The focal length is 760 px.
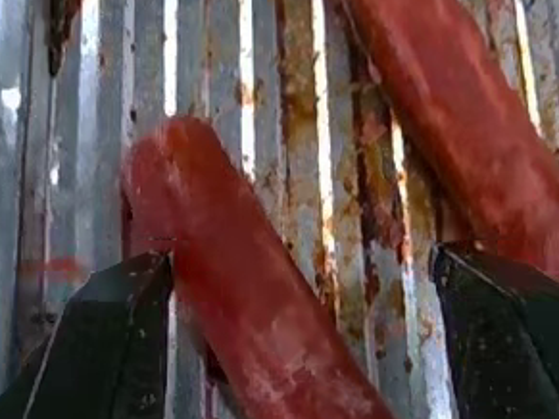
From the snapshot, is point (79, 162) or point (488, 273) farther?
point (79, 162)

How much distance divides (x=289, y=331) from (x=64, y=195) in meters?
0.041

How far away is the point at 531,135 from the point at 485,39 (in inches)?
0.96

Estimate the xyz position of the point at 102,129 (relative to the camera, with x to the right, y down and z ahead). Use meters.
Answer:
(-0.029, -0.013, 0.124)

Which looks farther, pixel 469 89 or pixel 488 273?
pixel 469 89

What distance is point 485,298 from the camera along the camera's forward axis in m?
0.087

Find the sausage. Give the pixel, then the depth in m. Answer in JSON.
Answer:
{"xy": [294, 394], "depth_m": 0.109}

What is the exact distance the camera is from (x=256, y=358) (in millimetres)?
110

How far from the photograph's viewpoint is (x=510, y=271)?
0.091 meters

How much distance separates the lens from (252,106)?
132 mm

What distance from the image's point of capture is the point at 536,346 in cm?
6.9

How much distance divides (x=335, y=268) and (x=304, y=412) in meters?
0.028

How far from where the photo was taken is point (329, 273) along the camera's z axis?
127mm

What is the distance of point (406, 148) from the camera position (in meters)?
0.134

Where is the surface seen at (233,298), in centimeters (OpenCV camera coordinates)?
(-0.7, 1.3, 11.2)

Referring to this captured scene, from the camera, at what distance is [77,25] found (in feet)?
0.421

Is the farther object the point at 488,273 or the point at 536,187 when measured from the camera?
the point at 536,187

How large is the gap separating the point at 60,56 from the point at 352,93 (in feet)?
0.166
